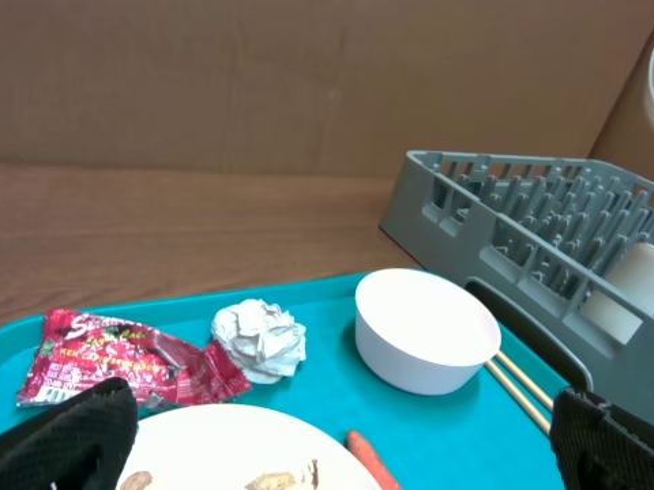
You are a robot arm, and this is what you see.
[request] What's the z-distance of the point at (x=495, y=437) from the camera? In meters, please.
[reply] Around 0.317 meters.
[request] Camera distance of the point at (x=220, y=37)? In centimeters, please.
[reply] About 54.1 centimeters from the camera.
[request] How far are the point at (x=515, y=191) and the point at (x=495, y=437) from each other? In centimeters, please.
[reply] They're about 45.0 centimeters apart.
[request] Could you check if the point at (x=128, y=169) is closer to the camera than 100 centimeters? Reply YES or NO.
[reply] YES
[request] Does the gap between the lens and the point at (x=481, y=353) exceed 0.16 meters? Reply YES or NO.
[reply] YES
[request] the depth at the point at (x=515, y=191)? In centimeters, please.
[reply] Close to 67.0 centimeters.
